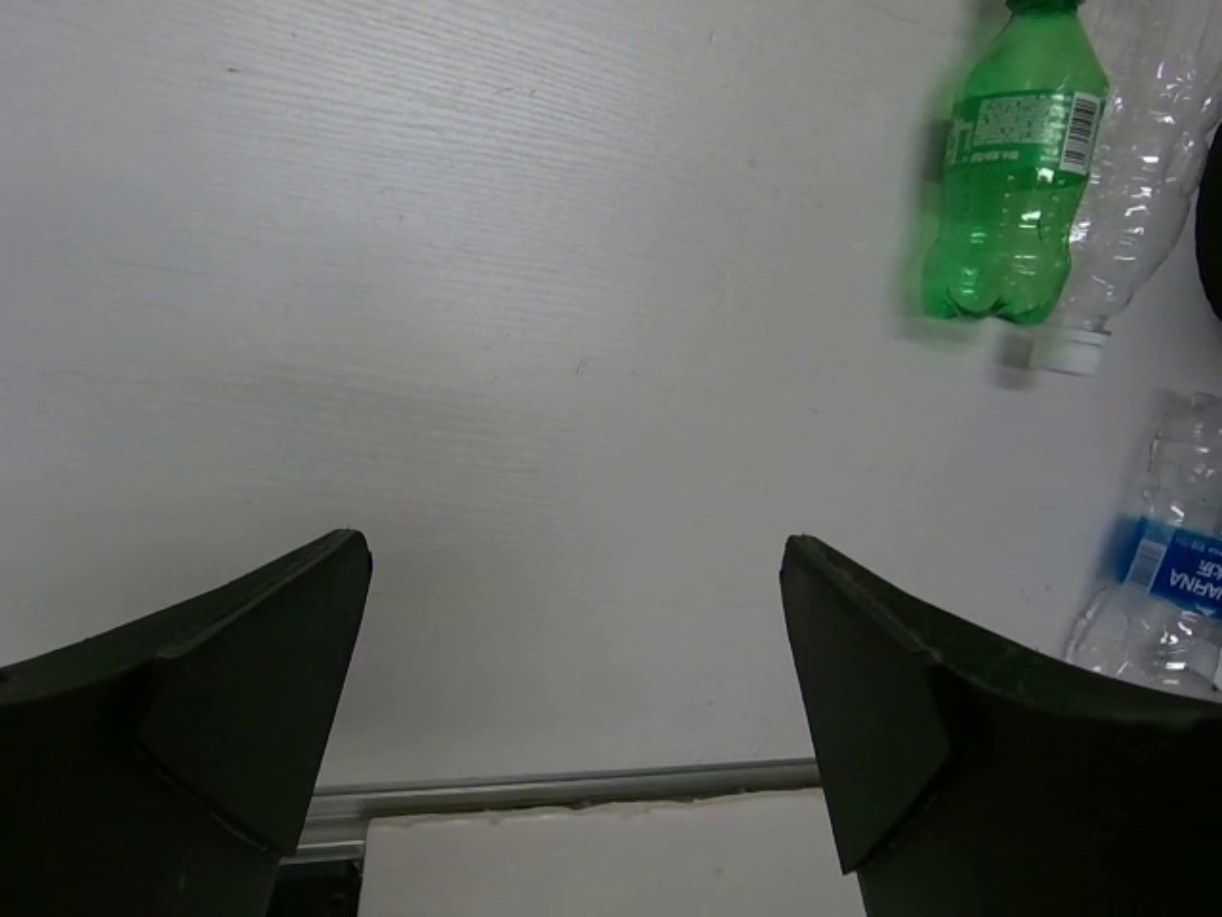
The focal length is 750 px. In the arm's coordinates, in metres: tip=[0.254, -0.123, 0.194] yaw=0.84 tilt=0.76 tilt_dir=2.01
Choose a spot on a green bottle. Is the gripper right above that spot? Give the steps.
Green bottle: at (1007, 191)
Going straight down, the gripper lands at: (437, 424)
Offset right in the picture ≈ 0.243 m
Offset up in the picture ≈ 0.100 m
Picture right, in the arm's axes = (cos(yaw), sin(yaw)) = (cos(0.84), sin(0.84)) = (0.667, 0.745)
Picture up, in the arm's axes = (-sin(yaw), cos(yaw)) = (-0.745, 0.667)
Move = offset right × picture right + offset up × picture up = 0.243 × (0.667, 0.745) + 0.100 × (-0.745, 0.667) = (0.088, 0.248) m
Target = tip + move = (0.254, -0.123) + (0.088, 0.248) = (0.342, 0.125) m
Length of the move = √(0.088² + 0.248²) = 0.263 m
Lined up (within 0.02 m)? 0.263 ≥ 0.02, so no
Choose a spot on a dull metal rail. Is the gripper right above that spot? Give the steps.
Dull metal rail: at (573, 788)
Going straight down, the gripper lands at: (437, 424)
Offset right in the picture ≈ 0.060 m
Offset up in the picture ≈ -0.189 m
Picture right, in the arm's axes = (cos(yaw), sin(yaw)) = (cos(0.84), sin(0.84)) = (0.667, 0.745)
Picture up, in the arm's axes = (-sin(yaw), cos(yaw)) = (-0.745, 0.667)
Move = offset right × picture right + offset up × picture up = 0.060 × (0.667, 0.745) + (-0.189) × (-0.745, 0.667) = (0.181, -0.081) m
Target = tip + move = (0.254, -0.123) + (0.181, -0.081) = (0.435, -0.204) m
Length of the move = √(0.181² + (-0.081)²) = 0.198 m
Lined up (within 0.02 m)? 0.198 ≥ 0.02, so no
